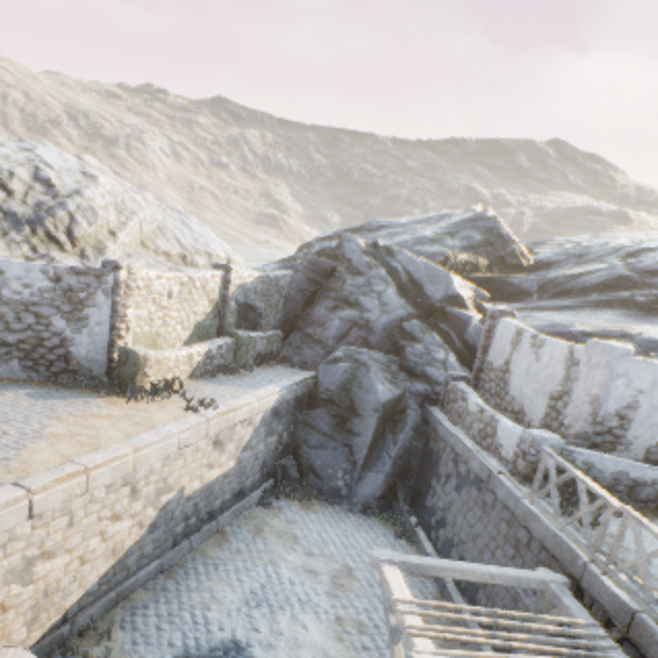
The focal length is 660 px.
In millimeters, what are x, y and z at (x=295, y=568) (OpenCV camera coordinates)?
(-801, 5932, 15604)

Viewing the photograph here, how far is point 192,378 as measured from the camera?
19.6 meters

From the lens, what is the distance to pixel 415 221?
109 feet

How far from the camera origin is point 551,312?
27791 millimetres

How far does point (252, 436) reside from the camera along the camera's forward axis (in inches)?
720

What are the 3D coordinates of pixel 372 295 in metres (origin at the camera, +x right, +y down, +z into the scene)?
(1.36, -0.94, 23.60)

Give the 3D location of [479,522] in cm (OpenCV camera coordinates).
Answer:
(353, 465, 1564)

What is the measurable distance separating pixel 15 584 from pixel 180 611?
416 centimetres

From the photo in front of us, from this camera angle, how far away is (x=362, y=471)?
2052 cm

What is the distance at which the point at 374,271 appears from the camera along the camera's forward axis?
24669mm

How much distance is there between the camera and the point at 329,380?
71.0 ft

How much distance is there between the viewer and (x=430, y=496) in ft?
62.3

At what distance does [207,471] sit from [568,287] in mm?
19083

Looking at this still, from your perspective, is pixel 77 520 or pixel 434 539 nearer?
pixel 77 520

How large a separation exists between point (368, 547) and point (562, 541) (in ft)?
22.1

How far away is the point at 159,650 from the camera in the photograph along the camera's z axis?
444 inches

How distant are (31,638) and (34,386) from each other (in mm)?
7206

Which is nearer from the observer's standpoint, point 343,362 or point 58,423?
point 58,423

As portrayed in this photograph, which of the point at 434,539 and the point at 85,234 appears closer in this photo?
the point at 434,539

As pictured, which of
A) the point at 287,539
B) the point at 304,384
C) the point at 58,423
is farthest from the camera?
the point at 304,384

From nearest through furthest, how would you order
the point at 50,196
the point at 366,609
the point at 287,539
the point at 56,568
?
the point at 56,568 < the point at 366,609 < the point at 287,539 < the point at 50,196

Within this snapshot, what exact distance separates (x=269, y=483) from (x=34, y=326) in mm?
8428

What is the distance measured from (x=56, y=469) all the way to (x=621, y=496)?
1164cm
